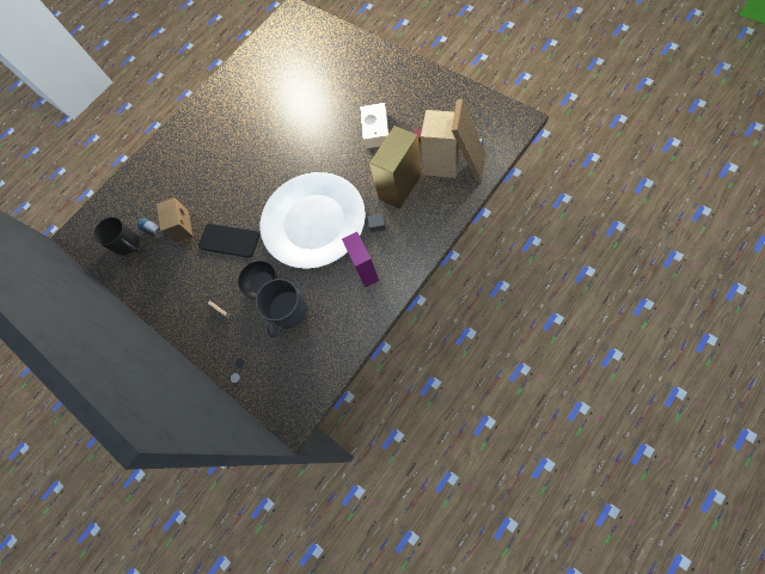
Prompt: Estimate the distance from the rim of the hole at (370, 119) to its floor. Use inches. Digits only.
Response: 0.5

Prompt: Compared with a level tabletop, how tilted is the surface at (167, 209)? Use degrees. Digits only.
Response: 0

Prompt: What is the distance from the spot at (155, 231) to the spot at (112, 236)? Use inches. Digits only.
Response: 5.2

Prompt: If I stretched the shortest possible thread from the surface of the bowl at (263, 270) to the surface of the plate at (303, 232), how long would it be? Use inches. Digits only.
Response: 0.9

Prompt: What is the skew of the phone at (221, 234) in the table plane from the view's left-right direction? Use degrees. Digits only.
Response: 13

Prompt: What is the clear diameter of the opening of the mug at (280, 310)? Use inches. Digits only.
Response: 3.6

